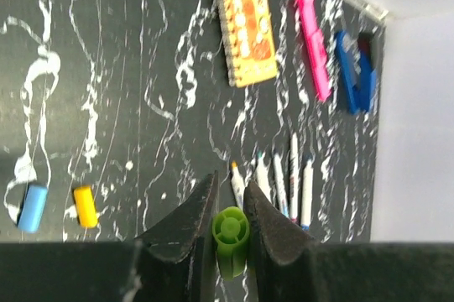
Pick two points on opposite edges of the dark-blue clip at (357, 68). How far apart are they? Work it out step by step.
Real span ≈ 13.5 cm
Edges: (350, 37), (367, 112)
Span in the image = √((367 − 350)² + (112 − 37)²) = 77 px
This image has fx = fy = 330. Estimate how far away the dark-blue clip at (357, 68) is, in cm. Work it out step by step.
Depth = focal length × real span ÷ span in the image = 330 × 13.5 ÷ 77 = 57.9 cm
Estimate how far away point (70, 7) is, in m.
0.239
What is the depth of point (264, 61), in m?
0.395
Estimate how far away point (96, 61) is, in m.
0.257
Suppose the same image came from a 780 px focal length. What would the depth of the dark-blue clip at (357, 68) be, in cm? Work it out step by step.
Depth = focal length × real span ÷ span in the image = 780 × 13.5 ÷ 77 = 136.8 cm
